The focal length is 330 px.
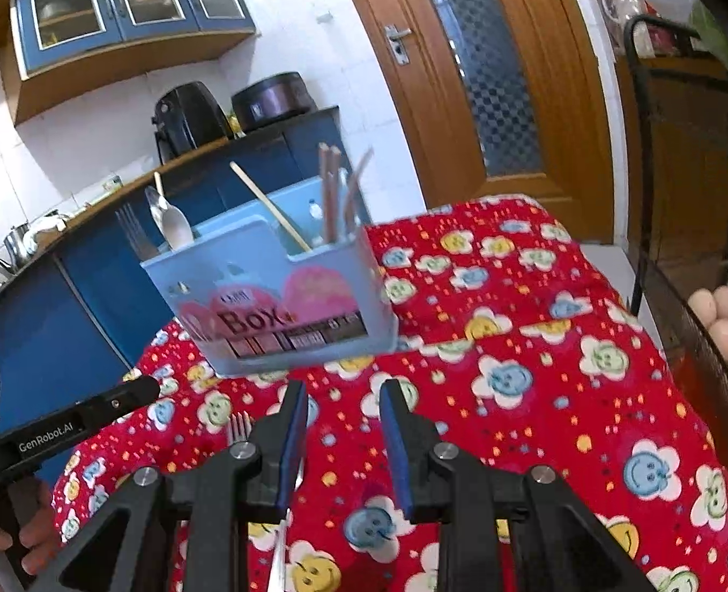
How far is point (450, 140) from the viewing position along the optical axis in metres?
1.225

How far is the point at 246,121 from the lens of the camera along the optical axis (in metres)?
1.155

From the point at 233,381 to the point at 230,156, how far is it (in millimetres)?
803

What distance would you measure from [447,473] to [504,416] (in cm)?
12.0

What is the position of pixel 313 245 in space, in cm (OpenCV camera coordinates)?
(-4.3, -4.4, 27.6)

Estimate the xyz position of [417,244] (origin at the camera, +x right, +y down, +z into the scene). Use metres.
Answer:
(0.066, -0.064, 0.401)

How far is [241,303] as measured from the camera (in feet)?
0.782

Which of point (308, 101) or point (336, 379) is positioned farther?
point (308, 101)

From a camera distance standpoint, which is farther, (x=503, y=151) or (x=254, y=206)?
(x=503, y=151)

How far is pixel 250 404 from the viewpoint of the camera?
0.241 m

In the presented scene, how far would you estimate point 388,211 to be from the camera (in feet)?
5.178

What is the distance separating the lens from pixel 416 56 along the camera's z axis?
1038 mm

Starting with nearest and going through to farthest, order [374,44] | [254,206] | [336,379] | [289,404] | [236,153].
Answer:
[289,404] < [336,379] < [254,206] < [236,153] < [374,44]

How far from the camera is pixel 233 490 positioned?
0.060 metres

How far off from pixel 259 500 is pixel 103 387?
0.729m

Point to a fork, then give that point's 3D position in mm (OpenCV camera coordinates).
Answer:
(239,426), at (-95, 100, 225)

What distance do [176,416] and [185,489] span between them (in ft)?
0.803

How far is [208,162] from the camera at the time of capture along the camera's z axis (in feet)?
2.567
